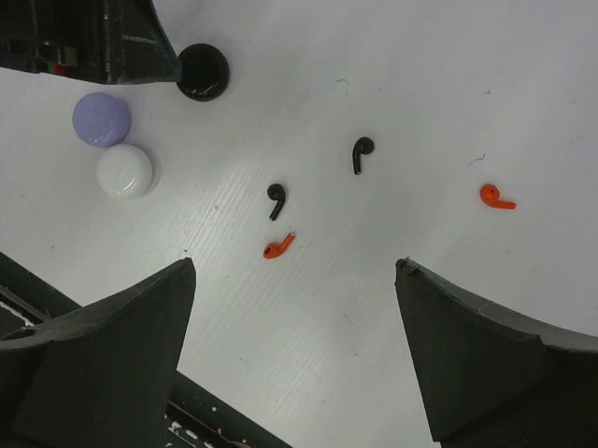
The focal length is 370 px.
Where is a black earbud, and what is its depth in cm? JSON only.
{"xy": [364, 145], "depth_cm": 31.3}
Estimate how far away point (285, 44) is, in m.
0.32
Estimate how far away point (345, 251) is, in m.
0.32
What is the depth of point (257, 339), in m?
0.33
